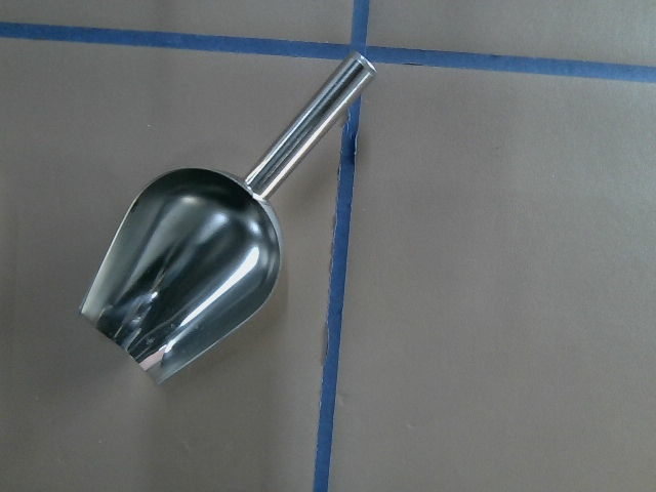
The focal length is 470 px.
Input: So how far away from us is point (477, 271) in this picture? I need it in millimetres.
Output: The distance from the camera to point (477, 271) is 313 millimetres.
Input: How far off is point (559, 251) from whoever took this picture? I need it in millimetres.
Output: Along the camera's viewing axis, point (559, 251) is 311 millimetres out.
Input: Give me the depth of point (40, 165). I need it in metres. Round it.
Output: Measured from the camera, point (40, 165) is 0.32 metres away.
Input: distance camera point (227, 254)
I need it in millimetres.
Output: Seen from the camera, point (227, 254) lies at a depth of 285 millimetres.
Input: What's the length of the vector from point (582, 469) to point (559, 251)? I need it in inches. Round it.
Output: A straight line from point (582, 469) to point (559, 251) would be 6 inches long.
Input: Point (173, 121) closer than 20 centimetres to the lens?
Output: No.
